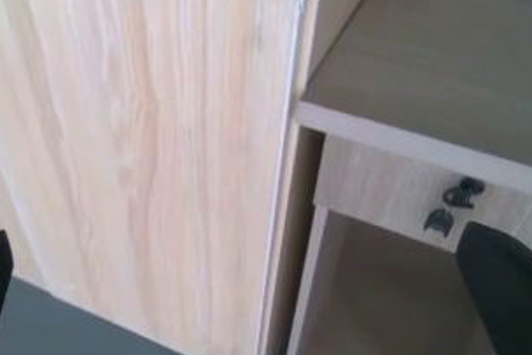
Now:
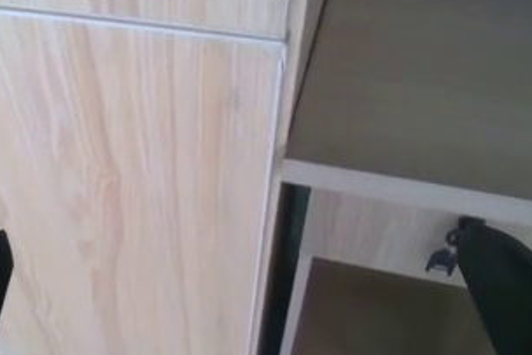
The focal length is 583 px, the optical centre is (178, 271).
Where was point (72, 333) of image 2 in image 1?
[109, 263]
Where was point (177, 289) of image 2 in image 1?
[201, 227]
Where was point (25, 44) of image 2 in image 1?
out of view
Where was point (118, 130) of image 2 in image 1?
[157, 59]
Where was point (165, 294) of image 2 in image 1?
[191, 231]
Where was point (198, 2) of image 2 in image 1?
out of view
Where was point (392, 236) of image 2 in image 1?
[398, 193]
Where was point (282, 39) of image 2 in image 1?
out of view
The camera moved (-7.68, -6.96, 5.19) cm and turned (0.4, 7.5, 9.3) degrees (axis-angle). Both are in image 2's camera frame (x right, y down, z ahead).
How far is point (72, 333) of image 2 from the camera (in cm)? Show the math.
In image 1: (109, 263)
Lens distortion: small
Without the rotation = (109, 263) rotated by (-0.4, -7.5, -9.3) degrees = (30, 285)
Disparity in y = 285 - 333 = -48 px
Pixels from centre = 285 - 271 = 14 px
Depth = (focal length * move down - pixels from centre * move ahead) / disparity = (583 * (-6.96) - 14 * 5.19) / (-48) = (-4057.68 - 72.66) / (-48) = -4130.34 / (-48) = 86.0 cm
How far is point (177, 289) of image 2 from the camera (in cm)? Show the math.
In image 1: (201, 227)
Lens distortion: small
Without the rotation = (201, 227) rotated by (-0.4, -7.5, -9.3) degrees = (118, 234)
Disparity in x = 118 - 177 = -59 px
Pixels from centre = 118 - 178 = -60 px
Depth = (focal length * move right - pixels from centre * move ahead) / disparity = (583 * (-7.68) - (-60) * 5.19) / (-59) = (-4477.44 - (-311.4)) / (-59) = -4166.04 / (-59) = 70.6 cm
